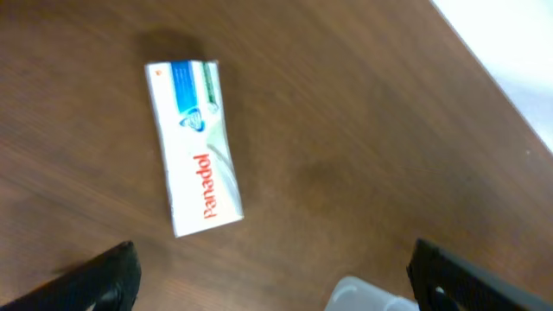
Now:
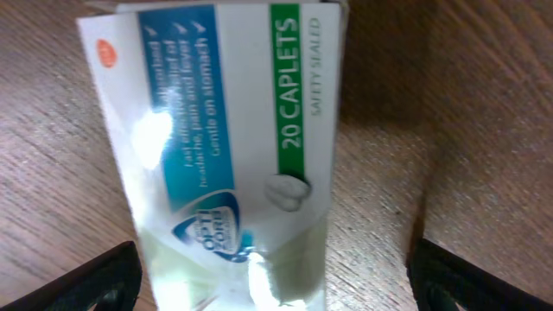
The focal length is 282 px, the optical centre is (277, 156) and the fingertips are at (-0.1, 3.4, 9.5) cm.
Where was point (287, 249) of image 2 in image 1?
[215, 127]
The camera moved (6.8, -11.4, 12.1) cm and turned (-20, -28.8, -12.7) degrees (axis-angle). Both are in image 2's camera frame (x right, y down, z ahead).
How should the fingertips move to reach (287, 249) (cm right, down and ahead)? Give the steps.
Match in image 1: (215, 127)
Lens distortion: small
Without the rotation = (215, 127) rotated by (20, 28.8, 12.7) degrees = (383, 18)
Shift in y = 18 − 249 = -231 px
Pixels from centre = 18 − 156 = -138 px
Depth = (focal length × move down − pixels from centre × move ahead) / shift = (282 × (-11.4) − (-138) × 12.1) / (-231) = (-3214.8 − (-1669.8)) / (-231) = -1545 / (-231) = 6.7 cm
Right of the camera = (x − centre x) × depth / focal length = (287 − 277) × 6.7 / 282 = 0.2 cm
Down from the camera = (y − centre y) × depth / focal length = (249 − 156) × 6.7 / 282 = 2.2 cm
From the fingertips = (right, down, depth) − fingertips = (0.2, 2.2, 6.7) − (-0.1, 3.4, 9.5) = (0.3, -1.2, -2.8) cm
Between the fingers? no
